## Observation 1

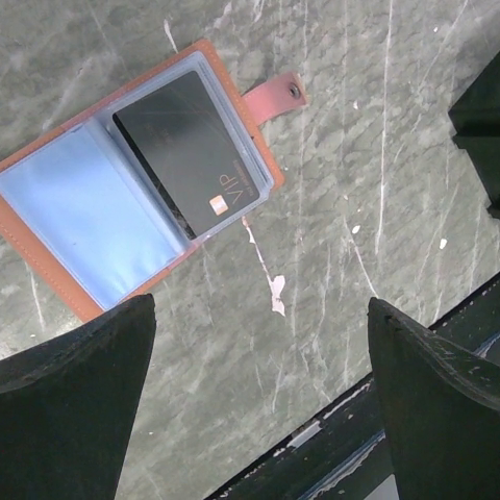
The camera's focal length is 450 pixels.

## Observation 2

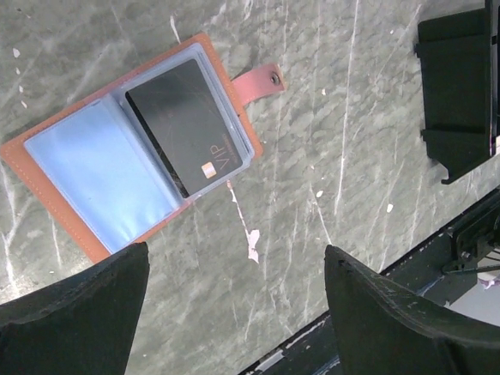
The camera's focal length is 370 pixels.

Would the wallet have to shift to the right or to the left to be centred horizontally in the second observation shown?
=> right
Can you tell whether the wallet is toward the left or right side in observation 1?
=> left
